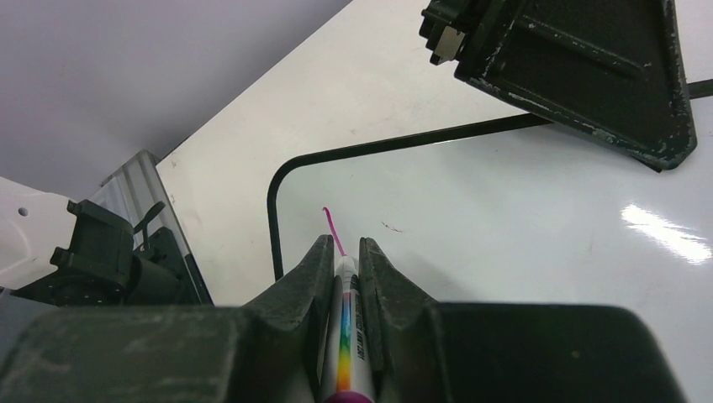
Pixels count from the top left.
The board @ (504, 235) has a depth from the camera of 156 mm.
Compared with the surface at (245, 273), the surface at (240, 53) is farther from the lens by 191 mm.
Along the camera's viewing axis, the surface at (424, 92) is 425 mm out.
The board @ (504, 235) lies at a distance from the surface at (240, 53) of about 556 mm.
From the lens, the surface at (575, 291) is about 148 mm away.
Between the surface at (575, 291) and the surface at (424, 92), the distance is 322 mm.
